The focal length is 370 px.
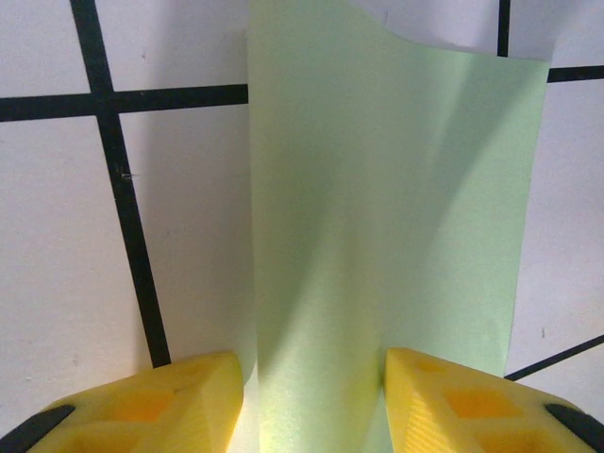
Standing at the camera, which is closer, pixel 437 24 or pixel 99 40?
pixel 99 40

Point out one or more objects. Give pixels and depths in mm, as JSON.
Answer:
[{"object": "paper", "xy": [377, 217], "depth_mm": 92}]

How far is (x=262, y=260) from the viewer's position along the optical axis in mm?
84

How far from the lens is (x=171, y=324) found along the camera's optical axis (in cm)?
8.3

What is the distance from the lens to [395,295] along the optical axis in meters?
0.100

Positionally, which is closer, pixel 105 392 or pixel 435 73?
pixel 105 392

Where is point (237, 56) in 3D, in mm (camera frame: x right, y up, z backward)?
(-13, 35, -76)

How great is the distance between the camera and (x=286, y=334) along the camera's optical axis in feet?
0.286

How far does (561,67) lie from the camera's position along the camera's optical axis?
0.357 feet

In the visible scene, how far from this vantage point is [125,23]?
6.8 centimetres

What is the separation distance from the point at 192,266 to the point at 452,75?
0.264ft

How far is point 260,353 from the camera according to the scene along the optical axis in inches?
3.47

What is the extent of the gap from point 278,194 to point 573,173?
0.337 ft

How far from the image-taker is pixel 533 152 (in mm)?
112

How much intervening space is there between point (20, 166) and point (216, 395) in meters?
0.058

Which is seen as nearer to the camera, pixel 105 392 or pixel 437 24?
pixel 105 392

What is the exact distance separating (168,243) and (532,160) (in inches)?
4.22

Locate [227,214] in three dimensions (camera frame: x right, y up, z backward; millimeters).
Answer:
(-16, 3, -82)
